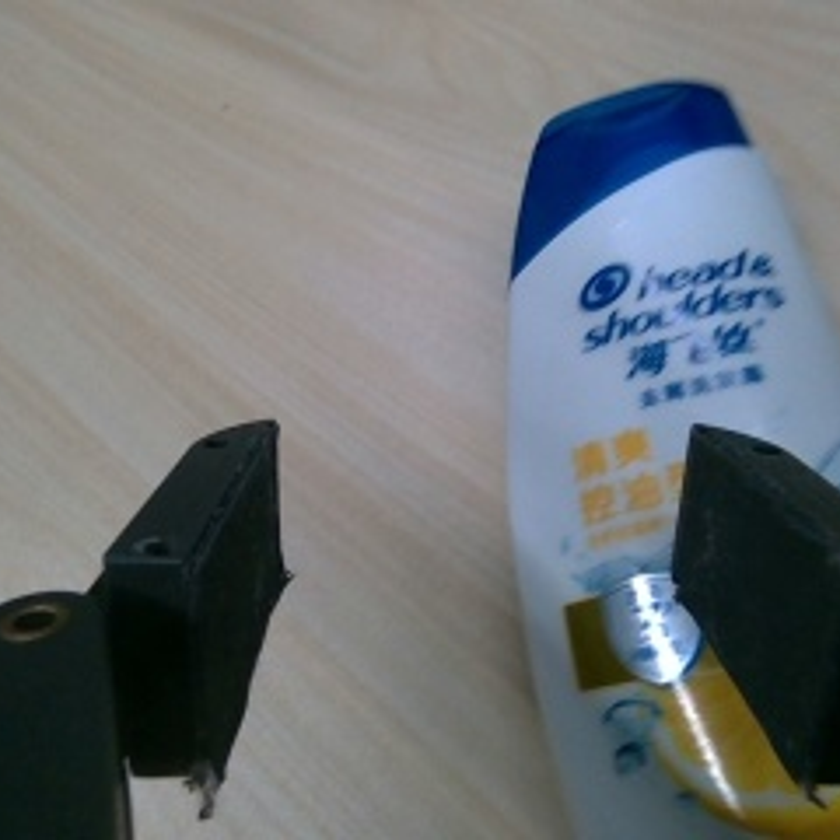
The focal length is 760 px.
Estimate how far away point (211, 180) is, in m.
0.21
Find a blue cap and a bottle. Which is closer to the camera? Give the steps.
Blue cap: pixel (631, 131), depth ≈ 14.5 cm
Bottle: pixel (670, 327), depth ≈ 12.5 cm
Comparison: 12.5 < 14.5
Answer: bottle
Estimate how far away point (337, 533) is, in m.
0.16
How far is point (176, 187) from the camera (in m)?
0.21
